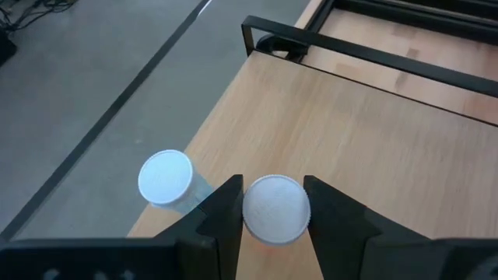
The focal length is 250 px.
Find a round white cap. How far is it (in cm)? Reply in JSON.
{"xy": [166, 171], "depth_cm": 11.6}
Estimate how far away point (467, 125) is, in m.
0.170
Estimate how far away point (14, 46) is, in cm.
179.4
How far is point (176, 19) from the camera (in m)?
1.766
